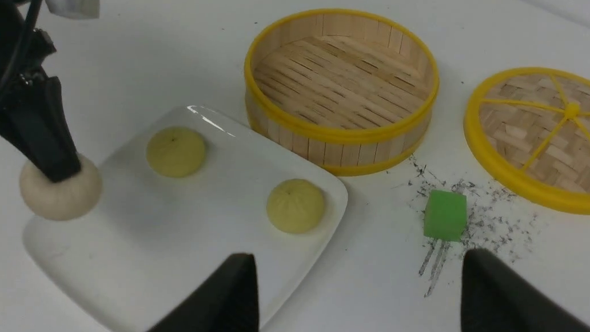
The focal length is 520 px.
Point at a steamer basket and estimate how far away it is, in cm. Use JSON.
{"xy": [338, 141], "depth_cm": 52.3}
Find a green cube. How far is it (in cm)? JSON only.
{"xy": [445, 214], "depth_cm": 49.8}
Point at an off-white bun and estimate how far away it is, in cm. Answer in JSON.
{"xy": [61, 194], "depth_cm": 40.0}
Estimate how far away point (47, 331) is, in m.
0.43
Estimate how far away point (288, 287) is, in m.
0.47
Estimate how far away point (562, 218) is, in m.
0.54
